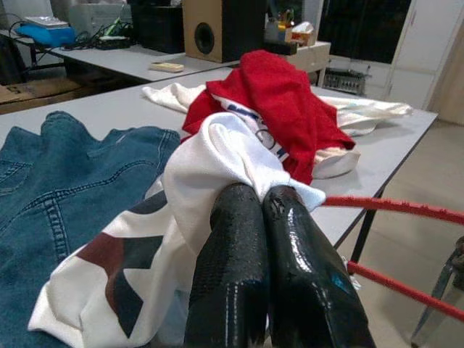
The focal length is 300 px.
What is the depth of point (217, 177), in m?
0.092
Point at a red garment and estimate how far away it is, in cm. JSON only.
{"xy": [266, 83], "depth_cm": 49.1}
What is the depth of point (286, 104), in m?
0.458
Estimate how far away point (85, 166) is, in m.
0.373
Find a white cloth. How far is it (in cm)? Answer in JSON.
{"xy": [225, 155], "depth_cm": 9.5}
